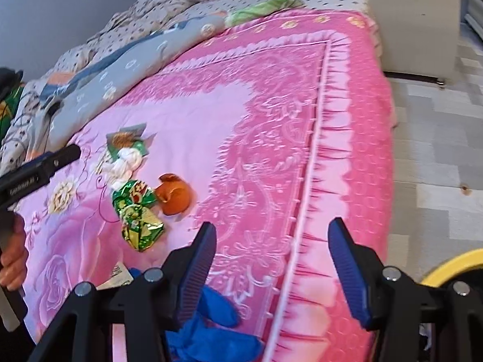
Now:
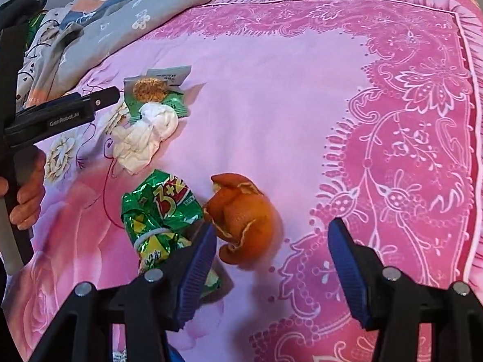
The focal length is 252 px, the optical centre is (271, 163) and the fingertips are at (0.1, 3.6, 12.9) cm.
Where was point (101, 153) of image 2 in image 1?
[94, 186]
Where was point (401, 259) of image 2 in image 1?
[255, 197]
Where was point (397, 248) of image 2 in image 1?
[253, 192]
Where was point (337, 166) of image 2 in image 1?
[223, 161]
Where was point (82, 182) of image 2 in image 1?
[83, 206]
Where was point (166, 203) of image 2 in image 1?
[136, 196]
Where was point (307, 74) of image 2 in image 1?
[213, 115]
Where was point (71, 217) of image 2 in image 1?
[77, 227]
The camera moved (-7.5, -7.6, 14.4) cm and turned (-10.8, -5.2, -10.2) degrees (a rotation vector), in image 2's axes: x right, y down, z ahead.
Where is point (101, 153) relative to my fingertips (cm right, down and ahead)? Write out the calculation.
In image 1: (94, 186)
Lens distortion: large, but it has little effect on this depth
Corrected for the turn = (94, 186) rotated by (10.8, 5.2, 10.2) degrees = (127, 110)
Parallax in y = 110 - 153 = -43 px
Pixels from centre = 110 - 163 = -53 px
Depth = (focal length * move down - pixels from centre * move ahead) / parallax = (252 * (-7.6) - (-53) * 14.4) / (-43) = (-1915.2 - (-763.2)) / (-43) = -1152 / (-43) = 26.8 cm
Right of the camera ~ -21.5 cm
Down from the camera ~ -1.3 cm
From the fingertips = (right, down, depth) - fingertips = (-21.5, -1.3, 26.8) - (0.1, 3.6, 12.9) = (-21.6, -4.9, 13.9) cm
Between the fingers? no
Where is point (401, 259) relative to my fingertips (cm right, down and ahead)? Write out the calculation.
In image 1: (255, 197)
Lens distortion: too large to triangulate
Estimated depth ~ 13.3 cm
Right of the camera ~ 8.1 cm
Down from the camera ~ 5.9 cm
From the fingertips = (right, down, depth) - fingertips = (8.1, 5.9, 13.3) - (0.1, 3.6, 12.9) = (8.0, 2.3, 0.4) cm
Between the fingers? no
